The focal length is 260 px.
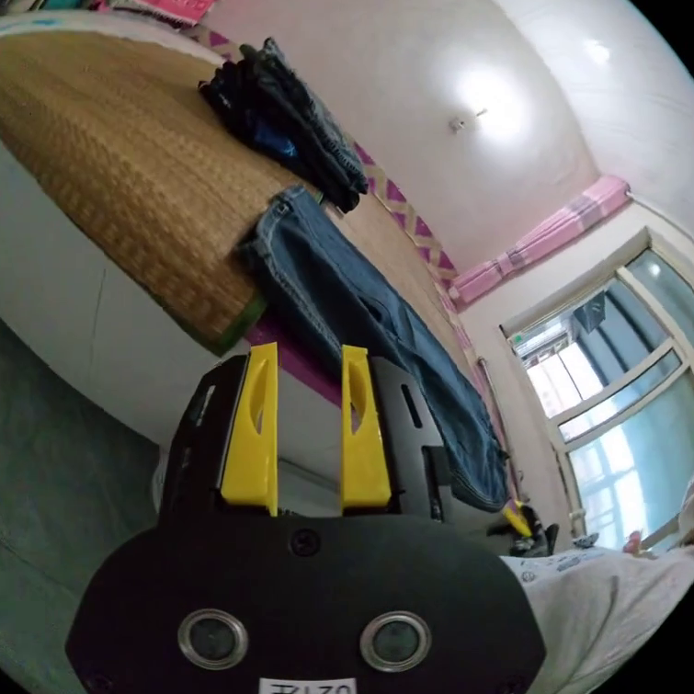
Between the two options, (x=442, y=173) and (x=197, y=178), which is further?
(x=442, y=173)

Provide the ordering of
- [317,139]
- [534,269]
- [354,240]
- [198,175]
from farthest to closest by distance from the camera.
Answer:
[534,269], [354,240], [317,139], [198,175]

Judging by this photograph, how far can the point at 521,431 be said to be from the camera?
1.400 meters

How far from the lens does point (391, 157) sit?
1731mm

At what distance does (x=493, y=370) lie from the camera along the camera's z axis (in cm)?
176.4

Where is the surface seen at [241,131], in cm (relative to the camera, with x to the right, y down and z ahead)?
(-17.1, -37.5, 33.0)

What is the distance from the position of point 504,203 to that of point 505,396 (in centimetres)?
160.1

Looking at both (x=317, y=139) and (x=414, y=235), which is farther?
(x=414, y=235)

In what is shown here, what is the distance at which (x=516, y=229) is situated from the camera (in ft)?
6.437

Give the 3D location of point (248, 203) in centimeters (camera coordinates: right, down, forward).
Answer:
(-11.4, -17.3, 26.7)

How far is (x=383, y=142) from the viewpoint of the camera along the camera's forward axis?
1.646 metres

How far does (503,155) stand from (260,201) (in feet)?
7.646

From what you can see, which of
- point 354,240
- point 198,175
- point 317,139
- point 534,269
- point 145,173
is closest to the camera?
point 145,173

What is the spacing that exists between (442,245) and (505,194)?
2.466 feet

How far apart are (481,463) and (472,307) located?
1.973 metres

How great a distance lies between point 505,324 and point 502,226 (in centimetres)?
90.0

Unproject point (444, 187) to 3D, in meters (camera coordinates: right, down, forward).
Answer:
(0.843, -1.311, 1.848)

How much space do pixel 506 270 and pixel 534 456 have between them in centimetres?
152.5

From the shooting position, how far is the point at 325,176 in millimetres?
470

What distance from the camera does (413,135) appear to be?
158.8cm

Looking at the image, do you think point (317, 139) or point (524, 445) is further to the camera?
point (524, 445)

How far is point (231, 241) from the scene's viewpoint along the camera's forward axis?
0.211 m

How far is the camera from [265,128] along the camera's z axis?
33.2 centimetres
